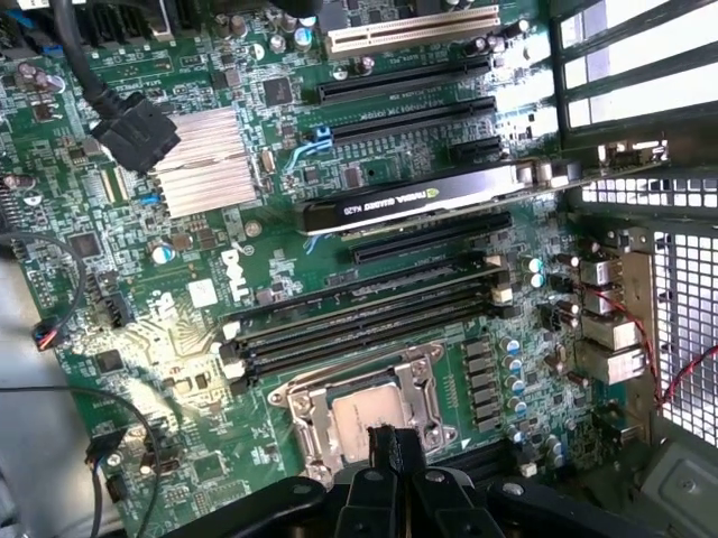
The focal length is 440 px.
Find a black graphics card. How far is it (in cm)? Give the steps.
Position in the image: (427, 201)
Edges: (411, 180), (418, 217)
Size in the image = √((418 - 411)² + (217 - 180)²) = 38 px
Real size ≈ 1.4 cm
Depth = focal length · real size / size in the image = 440 · 1.4 / 38 = 16.2 cm
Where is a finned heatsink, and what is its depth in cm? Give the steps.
Position in the image: (206, 157)
Edges: (190, 115), (212, 208)
Size in the image = √((212 - 190)² + (208 - 115)²) = 96 px
Real size ≈ 4.3 cm
Depth = focal length · real size / size in the image = 440 · 4.3 / 96 = 19.7 cm
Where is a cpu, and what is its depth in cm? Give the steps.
Position in the image: (361, 417)
Edges: (338, 431), (404, 413)
Size in the image = √((404 - 338)² + (431 - 413)²) = 68 px
Real size ≈ 3.9 cm
Depth = focal length · real size / size in the image = 440 · 3.9 / 68 = 25.2 cm
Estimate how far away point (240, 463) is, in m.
0.249
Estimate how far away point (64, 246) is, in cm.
19.5
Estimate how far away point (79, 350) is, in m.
0.219
